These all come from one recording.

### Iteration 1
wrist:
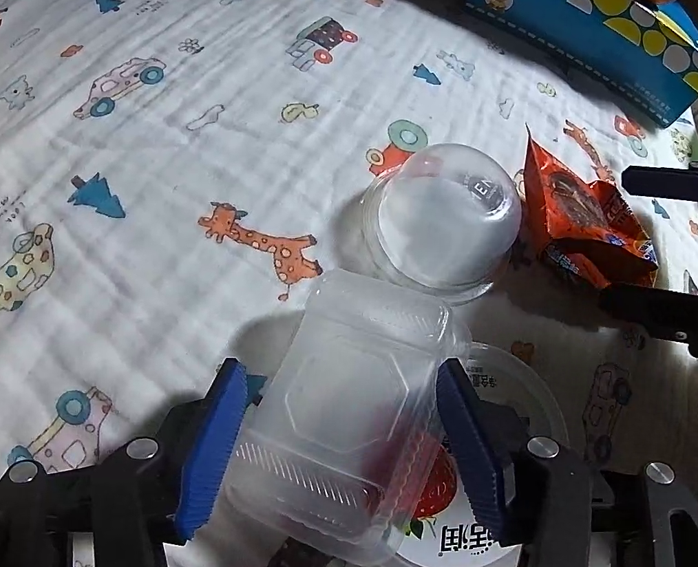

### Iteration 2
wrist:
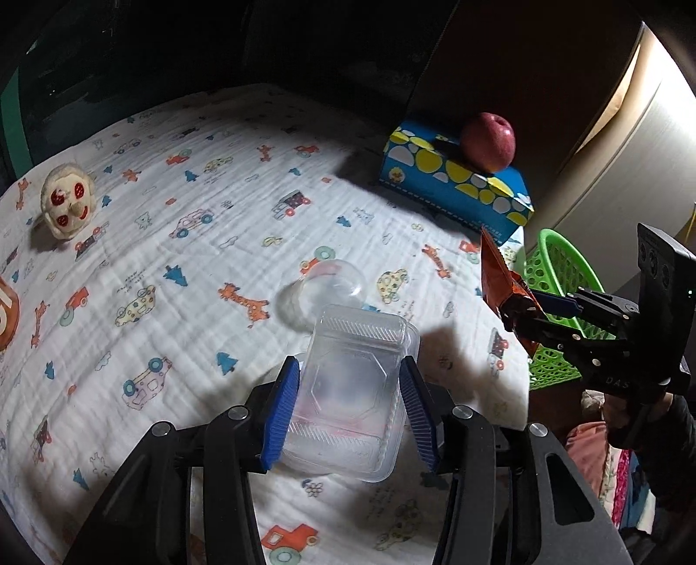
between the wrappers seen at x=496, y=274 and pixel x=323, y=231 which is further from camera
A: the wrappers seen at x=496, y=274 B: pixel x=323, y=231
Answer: B
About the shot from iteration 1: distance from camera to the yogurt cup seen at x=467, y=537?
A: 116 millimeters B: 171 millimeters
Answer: A
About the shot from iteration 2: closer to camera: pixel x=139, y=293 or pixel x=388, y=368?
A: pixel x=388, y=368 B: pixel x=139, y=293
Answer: A
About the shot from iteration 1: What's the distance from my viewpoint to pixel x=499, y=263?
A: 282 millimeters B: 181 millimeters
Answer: B
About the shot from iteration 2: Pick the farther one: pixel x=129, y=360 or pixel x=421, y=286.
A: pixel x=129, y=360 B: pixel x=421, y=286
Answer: B
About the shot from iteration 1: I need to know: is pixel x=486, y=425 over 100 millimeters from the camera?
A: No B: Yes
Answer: A
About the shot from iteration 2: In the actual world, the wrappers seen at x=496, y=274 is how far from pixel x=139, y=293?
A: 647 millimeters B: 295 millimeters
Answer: B
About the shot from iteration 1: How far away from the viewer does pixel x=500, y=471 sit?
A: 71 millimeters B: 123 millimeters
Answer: A
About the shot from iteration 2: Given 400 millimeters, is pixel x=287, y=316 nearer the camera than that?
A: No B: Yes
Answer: B
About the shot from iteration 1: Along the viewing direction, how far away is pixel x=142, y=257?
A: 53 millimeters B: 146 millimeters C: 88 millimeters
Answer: B
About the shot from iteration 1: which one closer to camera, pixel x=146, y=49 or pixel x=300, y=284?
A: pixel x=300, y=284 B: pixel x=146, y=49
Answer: A
